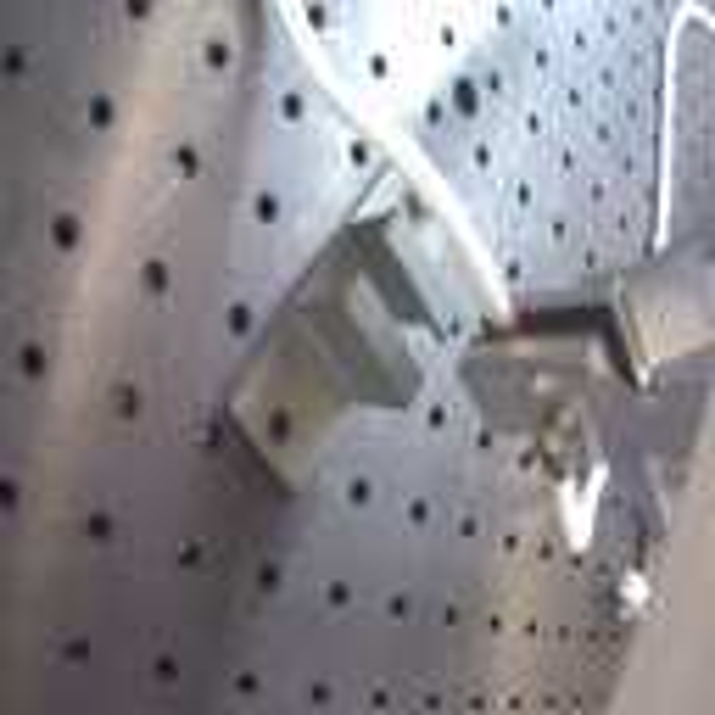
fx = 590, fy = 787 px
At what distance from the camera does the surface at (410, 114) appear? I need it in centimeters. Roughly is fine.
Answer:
18cm.
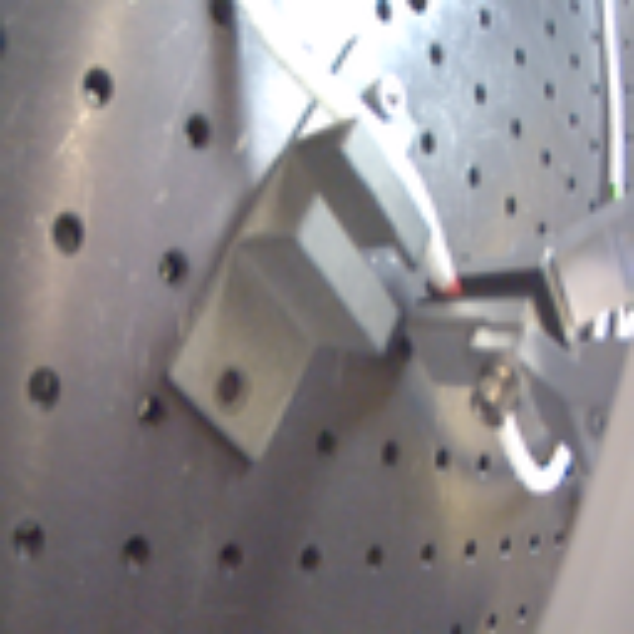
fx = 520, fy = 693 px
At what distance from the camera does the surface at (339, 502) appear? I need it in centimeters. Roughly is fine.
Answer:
14cm.
